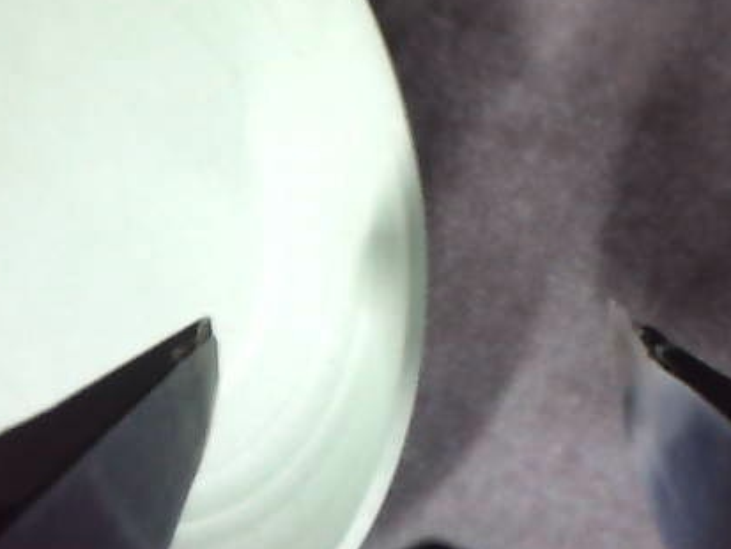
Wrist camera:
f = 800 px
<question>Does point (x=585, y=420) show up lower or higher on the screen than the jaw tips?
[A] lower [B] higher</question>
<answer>[A] lower</answer>
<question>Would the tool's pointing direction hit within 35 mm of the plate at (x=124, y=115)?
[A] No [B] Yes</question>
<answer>[A] No</answer>
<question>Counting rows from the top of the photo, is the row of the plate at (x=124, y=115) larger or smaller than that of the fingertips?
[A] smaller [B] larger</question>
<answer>[A] smaller</answer>
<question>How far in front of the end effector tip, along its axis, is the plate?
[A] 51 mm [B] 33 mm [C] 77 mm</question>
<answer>[A] 51 mm</answer>
